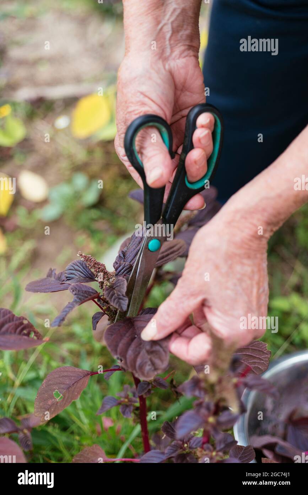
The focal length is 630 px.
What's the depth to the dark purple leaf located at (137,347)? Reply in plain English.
20 inches or so.
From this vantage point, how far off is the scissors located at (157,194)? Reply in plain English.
The camera is 22 inches from the scissors located at (157,194).
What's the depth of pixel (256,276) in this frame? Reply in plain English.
About 21 inches.
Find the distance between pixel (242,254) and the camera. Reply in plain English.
I'd estimate 21 inches.
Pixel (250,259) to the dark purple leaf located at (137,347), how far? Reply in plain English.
It comes to 5 inches.
